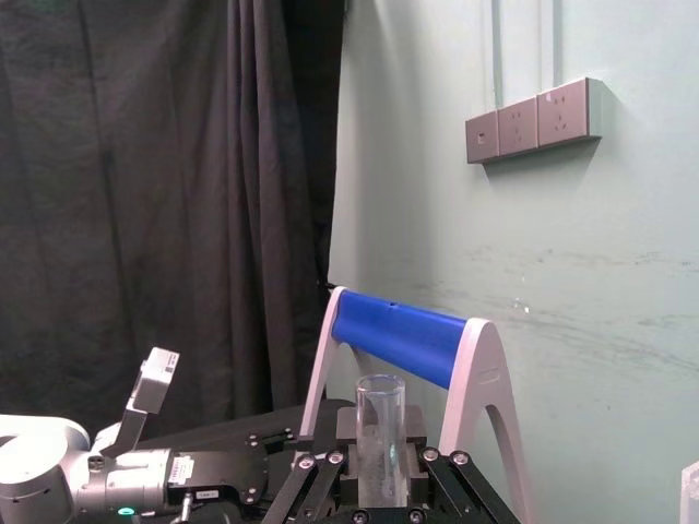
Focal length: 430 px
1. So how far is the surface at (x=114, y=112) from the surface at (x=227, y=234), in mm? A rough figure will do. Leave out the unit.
438
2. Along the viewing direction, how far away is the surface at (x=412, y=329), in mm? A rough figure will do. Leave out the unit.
484
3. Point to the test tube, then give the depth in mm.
(x=378, y=432), 148 millimetres
